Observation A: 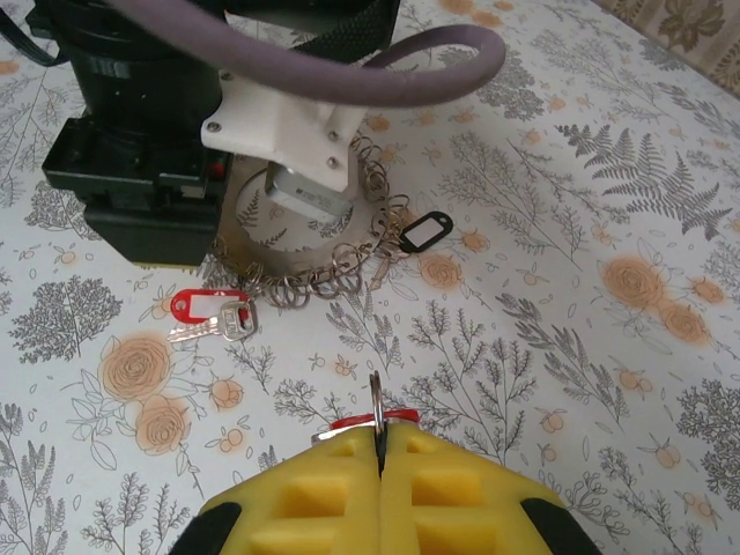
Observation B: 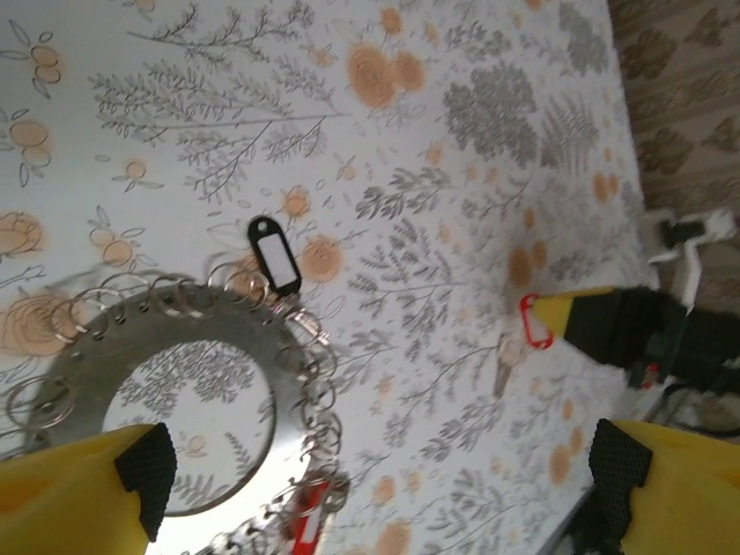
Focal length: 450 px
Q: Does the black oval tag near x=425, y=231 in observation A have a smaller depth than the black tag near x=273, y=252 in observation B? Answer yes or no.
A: No.
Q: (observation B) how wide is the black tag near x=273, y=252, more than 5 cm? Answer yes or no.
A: No.
